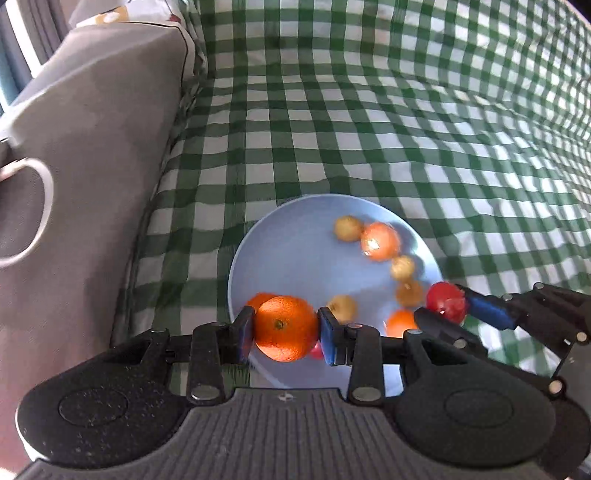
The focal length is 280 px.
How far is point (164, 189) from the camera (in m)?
0.286
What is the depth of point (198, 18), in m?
0.327
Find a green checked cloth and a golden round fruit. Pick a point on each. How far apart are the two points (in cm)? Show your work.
Green checked cloth: at (450, 114), depth ~ 39.8 cm
Golden round fruit: at (347, 227), depth ~ 25.3 cm
Offset across the image ~ 33.2 cm
Depth offset = 39.8 - 25.3 = 14.5 cm
Total distance = sqrt(offset across the image**2 + depth offset**2) = sqrt(33.2**2 + 14.5**2) = 36.2 cm
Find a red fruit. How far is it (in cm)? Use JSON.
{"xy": [446, 299], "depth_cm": 14.8}
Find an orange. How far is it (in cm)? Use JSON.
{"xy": [286, 322], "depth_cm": 13.0}
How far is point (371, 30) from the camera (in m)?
0.376
